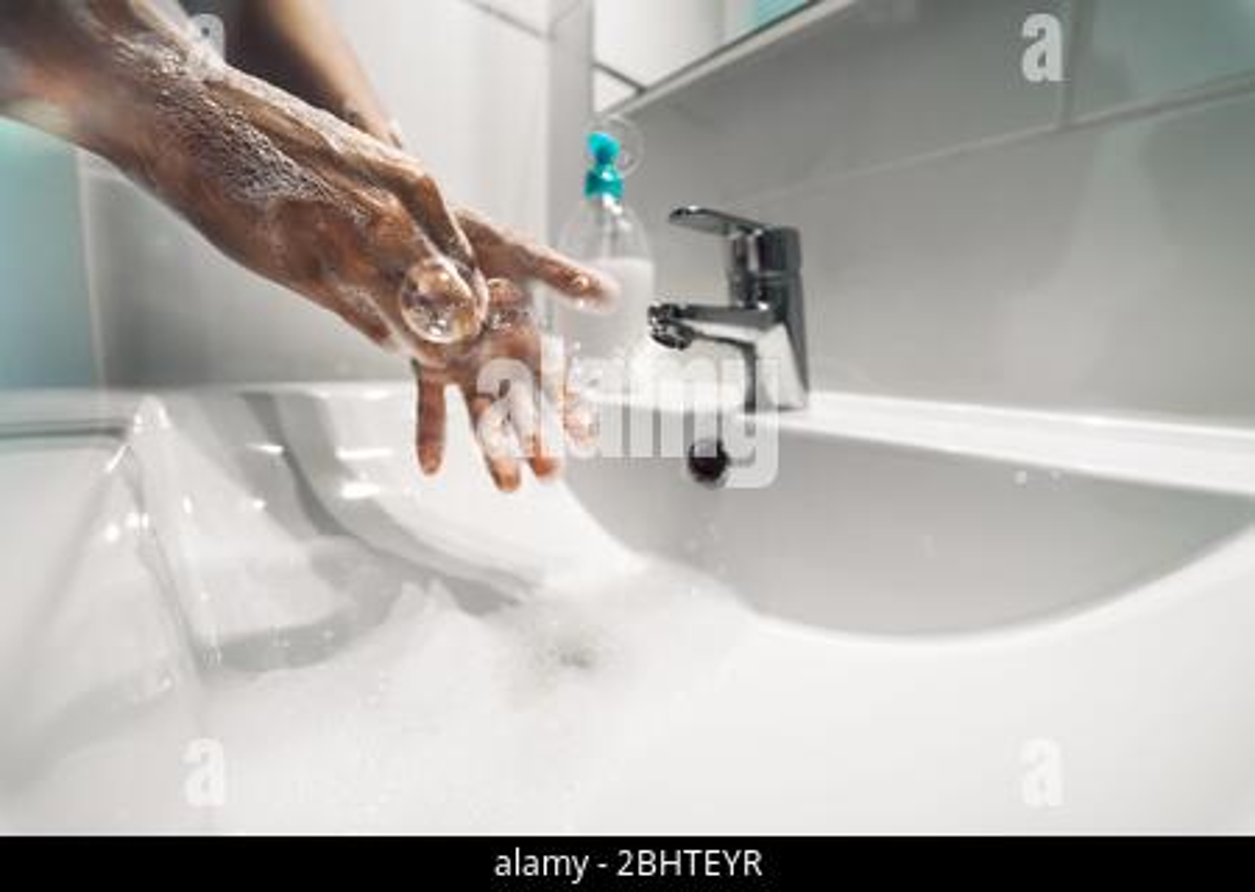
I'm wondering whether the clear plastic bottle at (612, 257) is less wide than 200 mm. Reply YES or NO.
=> YES
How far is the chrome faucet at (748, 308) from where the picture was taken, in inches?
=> 19.8 in
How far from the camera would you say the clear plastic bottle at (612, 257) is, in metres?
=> 0.683 m
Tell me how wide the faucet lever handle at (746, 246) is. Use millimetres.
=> 52 mm
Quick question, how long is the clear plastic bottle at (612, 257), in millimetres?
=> 194 mm
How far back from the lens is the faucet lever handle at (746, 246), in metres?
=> 0.505 m
